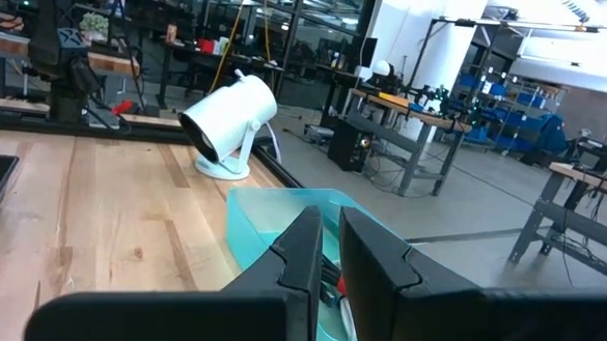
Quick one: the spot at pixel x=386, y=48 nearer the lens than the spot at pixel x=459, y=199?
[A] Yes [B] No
[B] No

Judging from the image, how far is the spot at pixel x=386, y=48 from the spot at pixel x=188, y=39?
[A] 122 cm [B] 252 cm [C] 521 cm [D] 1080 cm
[B] 252 cm

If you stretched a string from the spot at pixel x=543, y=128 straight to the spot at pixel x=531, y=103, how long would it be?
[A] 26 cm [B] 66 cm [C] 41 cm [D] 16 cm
[C] 41 cm

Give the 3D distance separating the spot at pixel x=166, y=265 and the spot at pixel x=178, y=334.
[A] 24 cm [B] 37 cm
[B] 37 cm

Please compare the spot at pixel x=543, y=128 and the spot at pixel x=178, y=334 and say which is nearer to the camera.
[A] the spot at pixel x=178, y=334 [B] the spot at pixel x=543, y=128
[A] the spot at pixel x=178, y=334

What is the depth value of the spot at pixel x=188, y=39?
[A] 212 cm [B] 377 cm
[B] 377 cm

